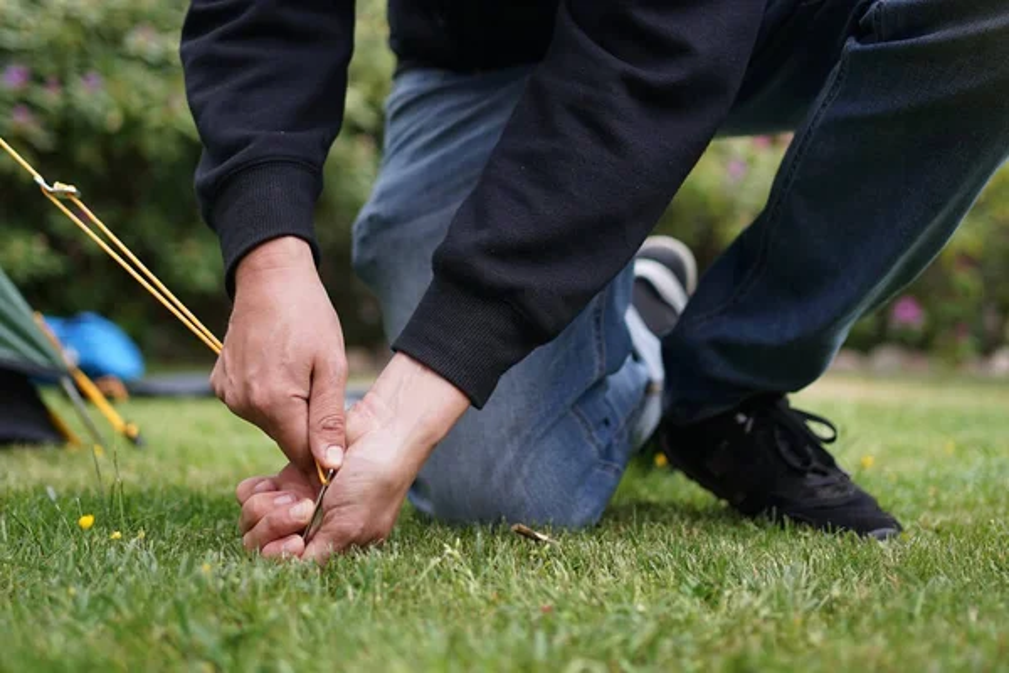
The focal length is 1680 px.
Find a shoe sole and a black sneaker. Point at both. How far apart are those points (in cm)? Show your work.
Shoe sole: pixel (777, 512), depth ~ 167.0 cm
Black sneaker: pixel (776, 468), depth ~ 167.8 cm
Difference in the image plane ~ 4.3 cm
Depth difference = 167.8 - 167.0 = 0.8 cm
Total distance = sqrt(difference in the image plane**2 + depth difference**2) = sqrt(4.3**2 + 0.8**2) = 4.4 cm
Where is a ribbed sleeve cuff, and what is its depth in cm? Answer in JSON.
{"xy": [464, 339], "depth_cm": 137.8}
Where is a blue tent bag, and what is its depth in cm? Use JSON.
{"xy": [98, 347], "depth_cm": 370.2}
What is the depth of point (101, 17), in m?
4.027
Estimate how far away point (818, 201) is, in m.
1.607
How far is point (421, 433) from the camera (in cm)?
138.1
